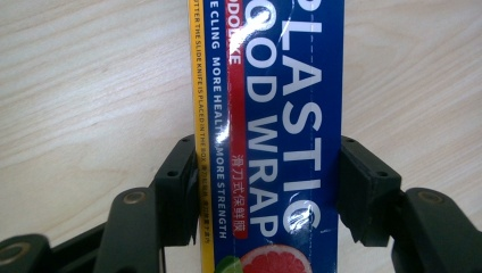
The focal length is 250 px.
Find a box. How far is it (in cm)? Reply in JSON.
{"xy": [266, 43], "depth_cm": 7.9}
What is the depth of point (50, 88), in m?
0.117
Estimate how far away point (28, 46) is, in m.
0.113
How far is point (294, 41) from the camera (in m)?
0.080
